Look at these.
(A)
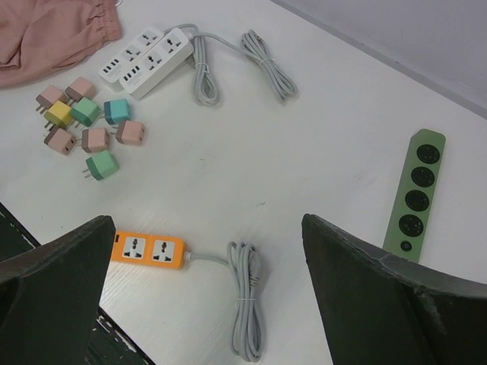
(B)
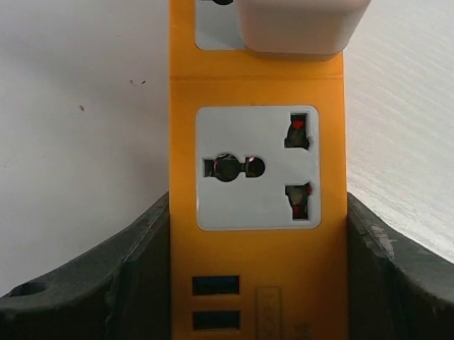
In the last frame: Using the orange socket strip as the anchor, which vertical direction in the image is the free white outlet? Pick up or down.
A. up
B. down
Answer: A. up
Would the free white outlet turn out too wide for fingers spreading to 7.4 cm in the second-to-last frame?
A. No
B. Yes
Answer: A. No
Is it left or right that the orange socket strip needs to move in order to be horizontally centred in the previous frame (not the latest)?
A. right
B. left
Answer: A. right
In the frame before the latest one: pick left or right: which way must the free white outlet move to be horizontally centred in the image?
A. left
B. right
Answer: B. right
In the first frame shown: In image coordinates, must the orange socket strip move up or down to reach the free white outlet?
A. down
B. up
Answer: B. up
